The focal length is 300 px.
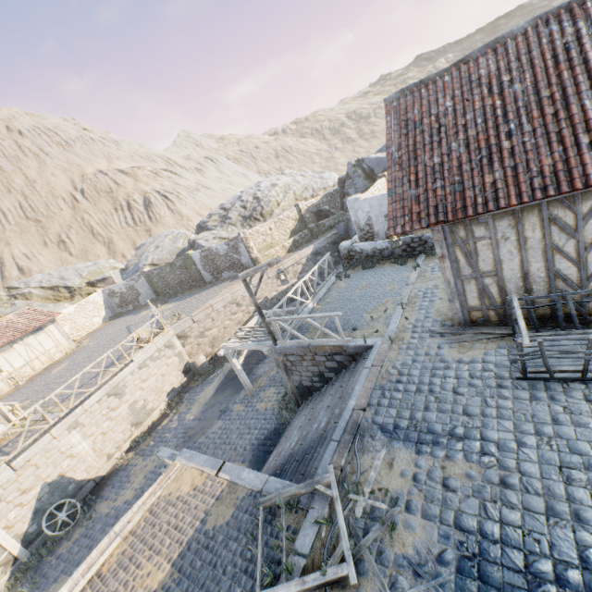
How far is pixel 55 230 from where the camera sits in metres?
52.9

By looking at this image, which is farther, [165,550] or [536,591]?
[165,550]

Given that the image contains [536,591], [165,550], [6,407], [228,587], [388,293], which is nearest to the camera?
[536,591]

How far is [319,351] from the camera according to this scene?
9953 millimetres

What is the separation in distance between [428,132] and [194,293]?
21967 mm

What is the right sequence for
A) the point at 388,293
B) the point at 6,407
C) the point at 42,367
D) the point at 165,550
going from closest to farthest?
the point at 165,550 → the point at 388,293 → the point at 6,407 → the point at 42,367

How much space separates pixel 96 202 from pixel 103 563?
6730cm

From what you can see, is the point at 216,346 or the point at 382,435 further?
the point at 216,346

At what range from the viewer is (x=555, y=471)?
4246 mm

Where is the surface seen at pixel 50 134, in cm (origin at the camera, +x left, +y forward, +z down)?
(5943, 7162, -3906)

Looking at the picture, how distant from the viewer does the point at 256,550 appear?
15.8 feet

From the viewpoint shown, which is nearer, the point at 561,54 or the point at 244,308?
the point at 561,54

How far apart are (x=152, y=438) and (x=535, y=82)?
1881 centimetres

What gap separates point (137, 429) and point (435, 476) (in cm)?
1540

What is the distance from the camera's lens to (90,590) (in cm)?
545

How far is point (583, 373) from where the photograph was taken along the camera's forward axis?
16.8 ft

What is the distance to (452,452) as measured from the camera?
199 inches

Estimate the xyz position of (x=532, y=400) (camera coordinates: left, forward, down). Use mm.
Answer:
(-4232, 5301, 1880)

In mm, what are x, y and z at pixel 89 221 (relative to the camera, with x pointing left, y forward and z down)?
(38021, 54438, -13694)

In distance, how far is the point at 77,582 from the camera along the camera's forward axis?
18.6ft

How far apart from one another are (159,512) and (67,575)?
7260 mm

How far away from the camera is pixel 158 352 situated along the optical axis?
17.3 meters

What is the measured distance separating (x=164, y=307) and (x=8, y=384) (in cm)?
1129
